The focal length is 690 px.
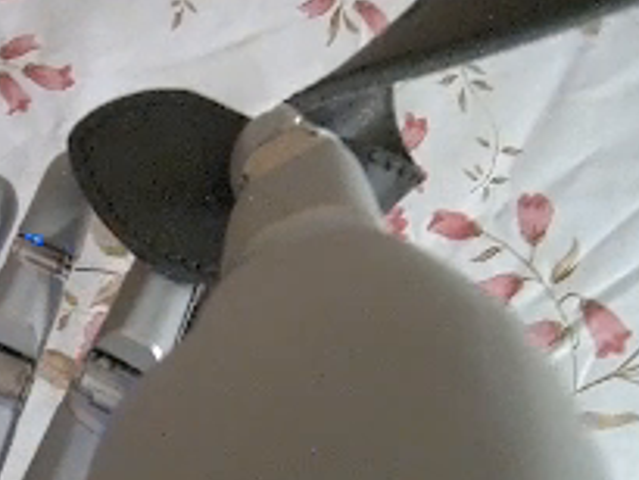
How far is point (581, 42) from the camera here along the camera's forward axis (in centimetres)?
42.3

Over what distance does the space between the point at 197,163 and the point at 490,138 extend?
278 millimetres

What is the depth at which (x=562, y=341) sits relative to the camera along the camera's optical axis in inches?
14.78

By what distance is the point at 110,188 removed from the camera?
130 millimetres

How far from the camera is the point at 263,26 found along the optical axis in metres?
0.381

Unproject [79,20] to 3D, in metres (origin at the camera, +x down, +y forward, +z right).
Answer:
(-0.104, 0.354, -0.119)

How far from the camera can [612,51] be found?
426 millimetres

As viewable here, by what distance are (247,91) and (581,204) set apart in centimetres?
16.3

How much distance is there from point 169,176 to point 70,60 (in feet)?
0.796

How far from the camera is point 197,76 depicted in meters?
0.364

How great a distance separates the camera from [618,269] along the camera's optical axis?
39.4 cm

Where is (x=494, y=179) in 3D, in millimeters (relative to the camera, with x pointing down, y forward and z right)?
(-23, 392, 75)

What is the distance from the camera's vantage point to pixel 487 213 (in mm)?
386

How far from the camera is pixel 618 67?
0.425 meters

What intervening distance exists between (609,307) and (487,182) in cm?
7.5

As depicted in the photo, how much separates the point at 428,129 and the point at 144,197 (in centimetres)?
27.2

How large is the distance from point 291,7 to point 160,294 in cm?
28.0

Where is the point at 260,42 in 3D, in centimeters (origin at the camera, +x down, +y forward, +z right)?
(-8.9, 37.8, -3.3)
